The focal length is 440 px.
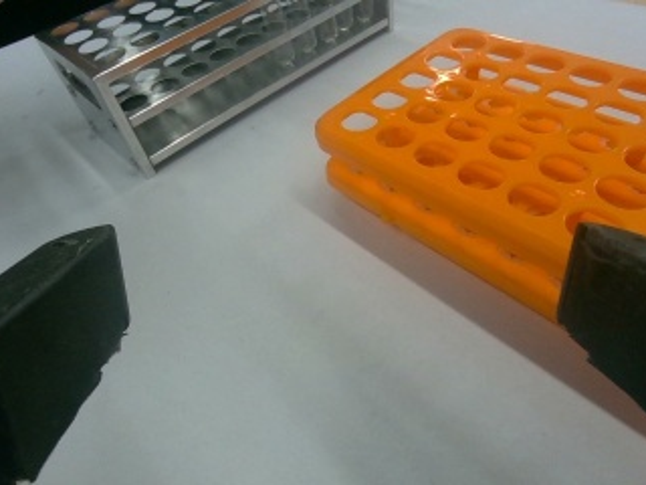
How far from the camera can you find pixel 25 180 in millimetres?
306

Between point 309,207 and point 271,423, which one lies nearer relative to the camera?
point 271,423

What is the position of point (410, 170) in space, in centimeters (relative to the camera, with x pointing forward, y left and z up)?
(18.7, -3.7, 3.0)

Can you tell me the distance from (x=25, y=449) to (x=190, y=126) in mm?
259

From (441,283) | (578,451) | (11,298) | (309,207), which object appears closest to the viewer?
(11,298)

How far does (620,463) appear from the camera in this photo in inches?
5.82

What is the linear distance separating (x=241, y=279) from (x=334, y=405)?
80mm

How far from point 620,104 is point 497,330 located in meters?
0.114

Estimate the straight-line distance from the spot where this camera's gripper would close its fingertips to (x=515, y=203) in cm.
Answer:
9.4

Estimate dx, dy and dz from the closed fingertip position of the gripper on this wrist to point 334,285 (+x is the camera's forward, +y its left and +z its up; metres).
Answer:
(0.099, 0.000, -0.014)

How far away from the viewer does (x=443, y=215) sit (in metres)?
0.186

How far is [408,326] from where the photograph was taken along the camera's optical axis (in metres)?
0.192

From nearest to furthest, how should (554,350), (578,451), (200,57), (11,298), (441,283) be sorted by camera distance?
(11,298) < (578,451) < (554,350) < (441,283) < (200,57)

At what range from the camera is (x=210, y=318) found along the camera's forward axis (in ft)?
0.684

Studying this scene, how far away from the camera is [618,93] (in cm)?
20.1

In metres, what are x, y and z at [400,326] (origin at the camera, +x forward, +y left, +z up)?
(0.193, -0.034, -0.037)

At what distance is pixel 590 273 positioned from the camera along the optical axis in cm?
7.9

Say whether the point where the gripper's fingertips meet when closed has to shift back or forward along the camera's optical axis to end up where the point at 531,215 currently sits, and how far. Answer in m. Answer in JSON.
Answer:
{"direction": "forward", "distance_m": 0.048}

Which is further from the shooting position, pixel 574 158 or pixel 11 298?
pixel 574 158

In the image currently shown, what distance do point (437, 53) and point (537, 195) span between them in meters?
0.118

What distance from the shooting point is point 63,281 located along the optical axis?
0.069 meters

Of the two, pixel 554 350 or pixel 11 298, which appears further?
pixel 554 350

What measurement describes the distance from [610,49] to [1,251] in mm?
426

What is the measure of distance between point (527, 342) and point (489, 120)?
0.322ft

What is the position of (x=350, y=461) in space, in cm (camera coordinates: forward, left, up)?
(15.9, -1.0, -7.9)

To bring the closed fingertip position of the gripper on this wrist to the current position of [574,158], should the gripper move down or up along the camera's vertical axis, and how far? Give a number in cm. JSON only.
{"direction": "up", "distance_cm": 4.0}

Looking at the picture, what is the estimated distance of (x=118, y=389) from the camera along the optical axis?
0.190 meters
